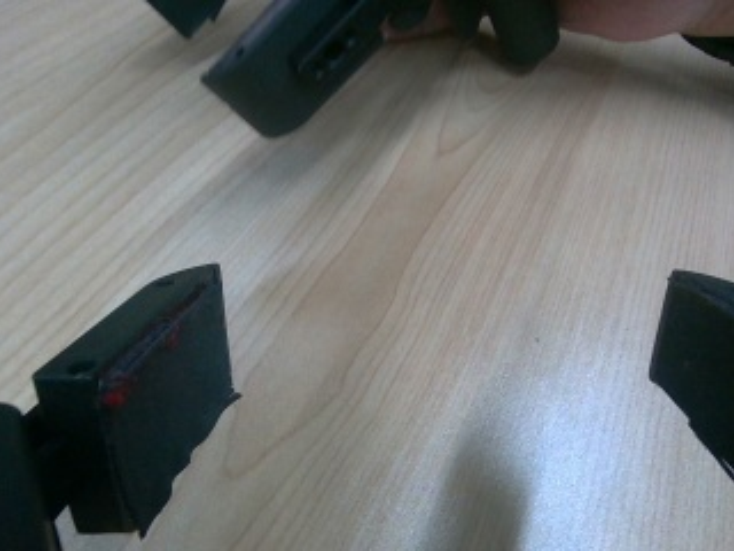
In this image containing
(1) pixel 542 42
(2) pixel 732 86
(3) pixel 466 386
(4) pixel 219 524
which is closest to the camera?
(4) pixel 219 524

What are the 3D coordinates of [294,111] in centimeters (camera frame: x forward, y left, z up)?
(12.5, 1.8, 4.1)

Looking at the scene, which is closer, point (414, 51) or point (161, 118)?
point (161, 118)

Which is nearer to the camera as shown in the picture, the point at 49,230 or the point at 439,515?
the point at 439,515

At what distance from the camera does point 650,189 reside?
186 millimetres

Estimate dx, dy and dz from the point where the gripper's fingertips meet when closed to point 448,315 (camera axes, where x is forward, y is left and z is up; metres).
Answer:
(0.035, -0.008, -0.004)

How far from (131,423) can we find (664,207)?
0.622ft

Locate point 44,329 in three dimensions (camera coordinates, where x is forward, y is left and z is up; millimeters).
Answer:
(134, 84, -14)

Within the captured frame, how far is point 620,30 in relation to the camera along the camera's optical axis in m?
0.195

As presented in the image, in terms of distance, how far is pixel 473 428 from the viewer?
5.06 inches

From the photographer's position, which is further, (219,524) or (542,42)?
(542,42)

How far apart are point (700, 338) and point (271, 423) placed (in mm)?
95

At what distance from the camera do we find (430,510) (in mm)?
116

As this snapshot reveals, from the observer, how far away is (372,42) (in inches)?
4.81

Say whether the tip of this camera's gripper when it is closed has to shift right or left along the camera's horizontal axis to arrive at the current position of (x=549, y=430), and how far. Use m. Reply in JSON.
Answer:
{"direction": "right", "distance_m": 0.033}

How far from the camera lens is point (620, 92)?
219 mm

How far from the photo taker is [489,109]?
20.4 cm

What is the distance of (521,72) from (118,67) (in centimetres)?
16.8

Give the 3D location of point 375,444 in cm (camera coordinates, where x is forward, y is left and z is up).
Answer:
(12.4, -0.2, -4.2)

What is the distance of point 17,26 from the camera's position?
0.668ft

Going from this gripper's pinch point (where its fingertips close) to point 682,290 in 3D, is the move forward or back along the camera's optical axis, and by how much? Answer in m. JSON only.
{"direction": "back", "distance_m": 0.026}

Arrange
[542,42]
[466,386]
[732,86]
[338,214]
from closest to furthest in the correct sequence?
[466,386], [338,214], [542,42], [732,86]

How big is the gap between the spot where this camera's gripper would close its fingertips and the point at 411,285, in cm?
4.0

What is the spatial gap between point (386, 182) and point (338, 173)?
0.017 m

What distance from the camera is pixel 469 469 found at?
0.401ft

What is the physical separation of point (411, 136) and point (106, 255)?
112 millimetres

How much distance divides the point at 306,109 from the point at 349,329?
0.060 meters
